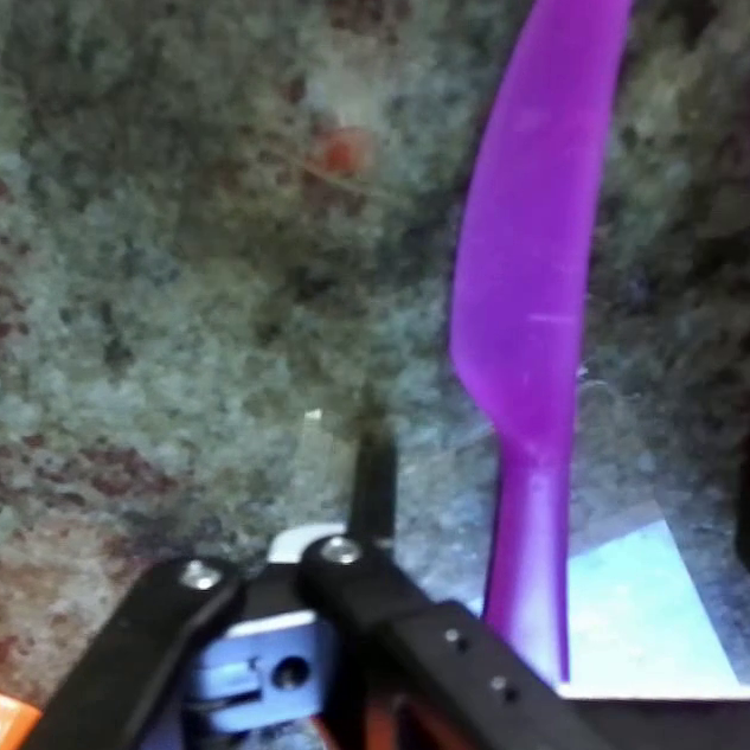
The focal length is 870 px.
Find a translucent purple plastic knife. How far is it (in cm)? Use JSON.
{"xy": [533, 193], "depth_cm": 13.6}
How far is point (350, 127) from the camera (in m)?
0.138
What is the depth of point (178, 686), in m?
0.094
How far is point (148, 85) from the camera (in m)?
0.135
